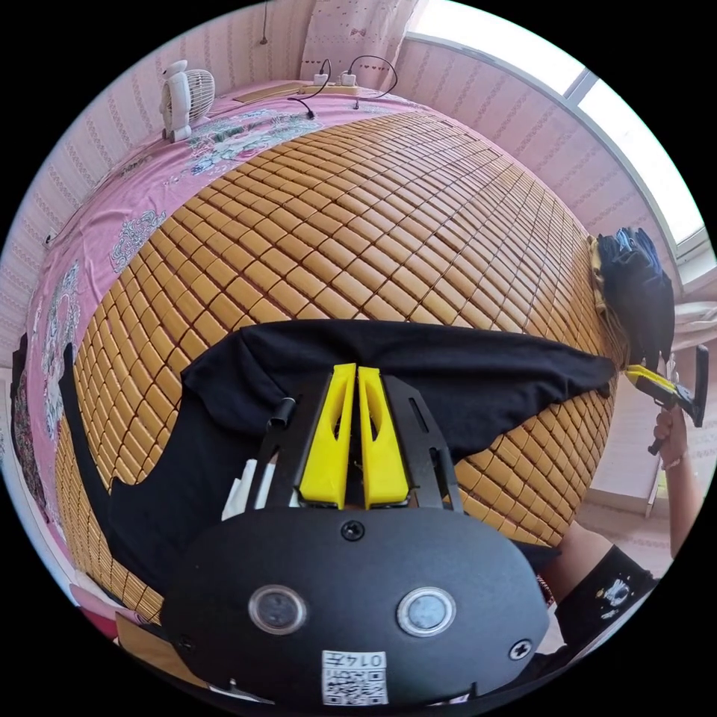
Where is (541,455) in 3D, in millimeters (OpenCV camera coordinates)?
(254, 128, 215)

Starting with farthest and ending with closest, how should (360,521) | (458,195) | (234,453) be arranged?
(458,195) → (234,453) → (360,521)

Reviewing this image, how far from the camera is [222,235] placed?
20.5 cm

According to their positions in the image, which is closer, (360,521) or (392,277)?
(360,521)

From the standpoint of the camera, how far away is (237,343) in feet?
0.574

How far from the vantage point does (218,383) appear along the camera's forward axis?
0.568 ft

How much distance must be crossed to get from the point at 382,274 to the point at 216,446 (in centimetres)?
24.7

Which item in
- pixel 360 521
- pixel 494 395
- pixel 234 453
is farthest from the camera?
pixel 494 395

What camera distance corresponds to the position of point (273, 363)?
177 millimetres

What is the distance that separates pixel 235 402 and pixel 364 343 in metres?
0.130

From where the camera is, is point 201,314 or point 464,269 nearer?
point 201,314

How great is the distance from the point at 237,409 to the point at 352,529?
0.535 feet

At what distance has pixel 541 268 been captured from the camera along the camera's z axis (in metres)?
0.272

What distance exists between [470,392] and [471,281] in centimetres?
14.3

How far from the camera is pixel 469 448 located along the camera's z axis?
193 mm

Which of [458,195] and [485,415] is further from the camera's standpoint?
[458,195]

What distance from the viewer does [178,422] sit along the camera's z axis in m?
0.162

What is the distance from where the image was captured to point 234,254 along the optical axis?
20.3cm

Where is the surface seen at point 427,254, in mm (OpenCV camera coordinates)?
(82, -139, 235)

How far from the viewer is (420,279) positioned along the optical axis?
0.227 meters

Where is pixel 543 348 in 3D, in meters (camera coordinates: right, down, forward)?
(0.254, -0.024, 0.229)

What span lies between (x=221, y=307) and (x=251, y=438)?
14.0 centimetres

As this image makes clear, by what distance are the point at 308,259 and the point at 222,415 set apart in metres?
0.183
